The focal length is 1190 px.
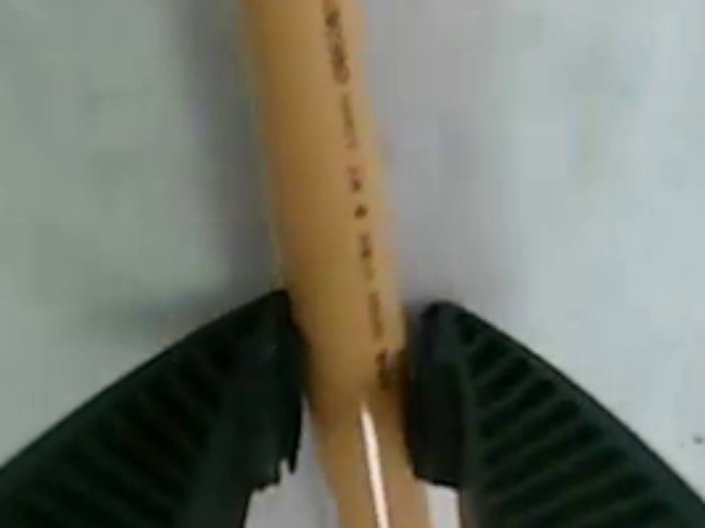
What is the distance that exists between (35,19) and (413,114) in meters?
0.040

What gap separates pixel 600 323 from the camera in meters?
0.132

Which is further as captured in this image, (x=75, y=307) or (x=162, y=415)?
(x=75, y=307)

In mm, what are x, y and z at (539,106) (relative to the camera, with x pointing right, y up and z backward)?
(20, 16, -123)

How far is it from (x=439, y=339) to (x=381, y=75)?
28mm

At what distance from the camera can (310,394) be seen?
0.425 feet

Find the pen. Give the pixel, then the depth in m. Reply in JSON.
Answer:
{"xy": [307, 85], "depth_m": 0.121}

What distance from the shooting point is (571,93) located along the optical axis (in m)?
0.122

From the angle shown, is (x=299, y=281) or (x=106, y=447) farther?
(x=299, y=281)

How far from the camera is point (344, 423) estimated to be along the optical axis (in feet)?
0.421

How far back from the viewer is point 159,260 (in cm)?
13.0

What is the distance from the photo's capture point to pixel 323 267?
127mm

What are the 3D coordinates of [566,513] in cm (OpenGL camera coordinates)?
(1.7, -2.0, -9.9)

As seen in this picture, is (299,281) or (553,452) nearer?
(553,452)

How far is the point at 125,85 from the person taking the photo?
0.122 m

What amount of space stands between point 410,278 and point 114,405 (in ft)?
0.122

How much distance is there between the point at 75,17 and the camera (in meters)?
0.119

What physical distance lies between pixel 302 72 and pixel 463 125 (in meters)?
0.018
